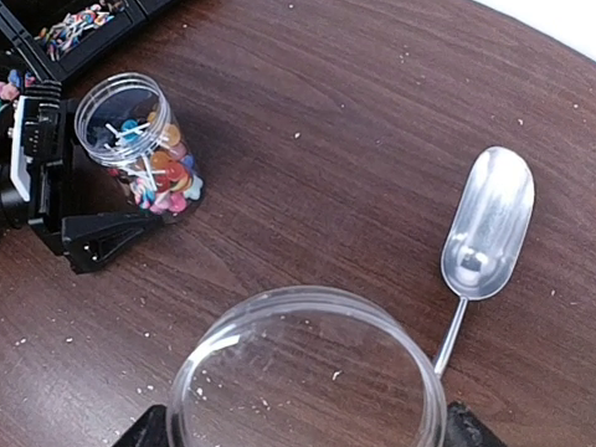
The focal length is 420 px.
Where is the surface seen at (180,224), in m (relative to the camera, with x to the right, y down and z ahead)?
(-0.098, 0.001, 0.344)

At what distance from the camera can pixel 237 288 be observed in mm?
324

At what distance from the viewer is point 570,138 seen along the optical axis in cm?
36.7

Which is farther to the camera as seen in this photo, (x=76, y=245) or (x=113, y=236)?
(x=113, y=236)

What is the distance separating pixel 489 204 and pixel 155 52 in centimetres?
36.6

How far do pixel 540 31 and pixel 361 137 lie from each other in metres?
0.295

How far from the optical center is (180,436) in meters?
0.091

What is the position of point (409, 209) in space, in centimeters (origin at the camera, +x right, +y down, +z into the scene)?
(9.3, -1.2, 34.4)

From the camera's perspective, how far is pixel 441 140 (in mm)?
367

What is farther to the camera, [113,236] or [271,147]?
[271,147]

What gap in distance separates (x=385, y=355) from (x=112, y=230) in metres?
0.224

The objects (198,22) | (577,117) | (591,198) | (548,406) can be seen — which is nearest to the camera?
(548,406)

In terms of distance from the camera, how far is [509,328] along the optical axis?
30.5cm

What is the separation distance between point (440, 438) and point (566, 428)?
0.945ft

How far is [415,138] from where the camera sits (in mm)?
369

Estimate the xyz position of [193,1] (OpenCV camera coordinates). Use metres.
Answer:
(-0.127, -0.264, 0.446)

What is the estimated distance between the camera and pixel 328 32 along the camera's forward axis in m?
0.419

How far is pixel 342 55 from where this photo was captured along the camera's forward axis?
1.334 feet

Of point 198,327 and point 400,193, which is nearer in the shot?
point 198,327

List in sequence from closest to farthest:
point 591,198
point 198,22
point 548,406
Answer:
point 548,406
point 591,198
point 198,22

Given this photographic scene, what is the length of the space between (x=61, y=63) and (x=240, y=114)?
0.658 ft

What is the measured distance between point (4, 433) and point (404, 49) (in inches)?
21.25

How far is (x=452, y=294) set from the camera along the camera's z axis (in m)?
0.317
